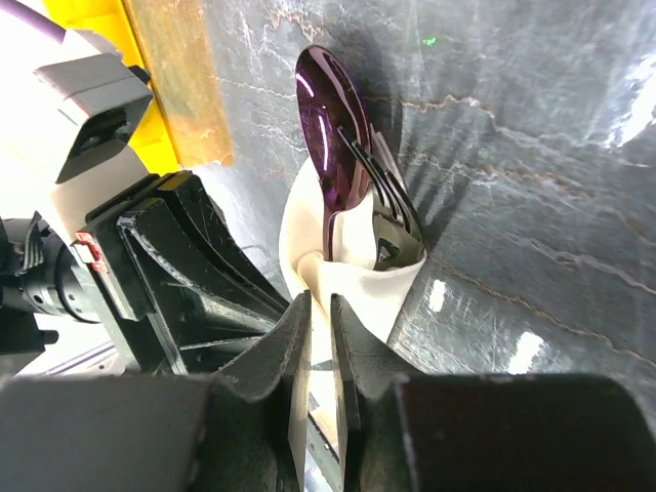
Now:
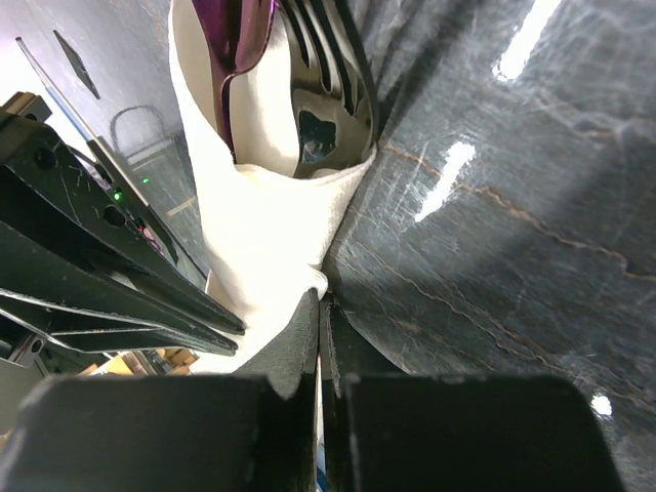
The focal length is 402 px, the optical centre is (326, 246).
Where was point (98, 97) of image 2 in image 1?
hidden
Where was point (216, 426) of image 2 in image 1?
on the gripper
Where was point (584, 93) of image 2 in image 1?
[555, 241]
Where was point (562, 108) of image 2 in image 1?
[546, 249]
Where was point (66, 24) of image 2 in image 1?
[219, 191]
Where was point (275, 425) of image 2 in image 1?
on the gripper
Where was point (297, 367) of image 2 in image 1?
on the gripper
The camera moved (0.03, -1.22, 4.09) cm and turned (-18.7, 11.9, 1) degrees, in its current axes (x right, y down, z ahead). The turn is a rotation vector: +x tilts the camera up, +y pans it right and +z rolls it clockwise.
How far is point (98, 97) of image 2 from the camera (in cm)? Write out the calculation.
In image 1: hidden, so can't triangulate
Depth ≈ 30.0 cm
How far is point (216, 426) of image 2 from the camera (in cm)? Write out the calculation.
In image 1: it moves with the camera, so can't triangulate
Depth ≈ 3.1 cm
